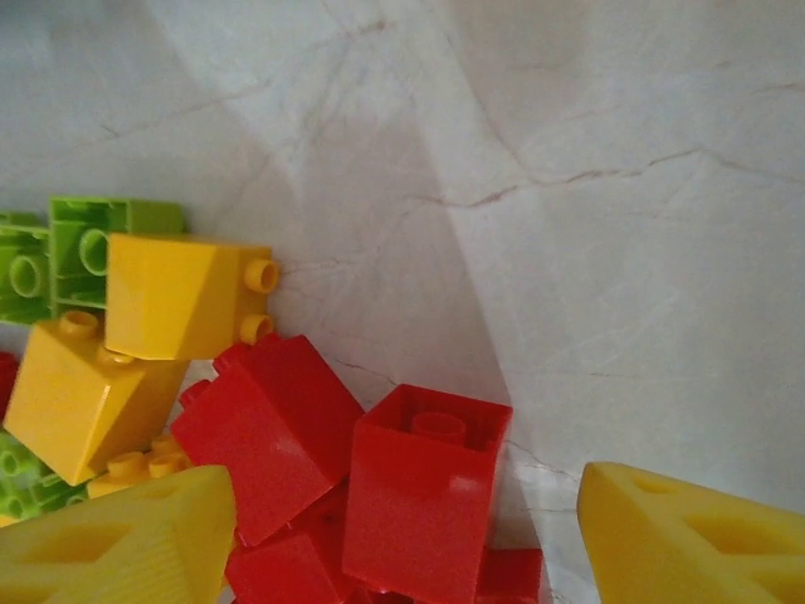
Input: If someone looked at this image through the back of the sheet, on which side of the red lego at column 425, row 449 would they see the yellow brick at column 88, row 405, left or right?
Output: right
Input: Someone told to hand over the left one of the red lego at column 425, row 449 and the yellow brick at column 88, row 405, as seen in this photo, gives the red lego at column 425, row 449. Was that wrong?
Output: yes
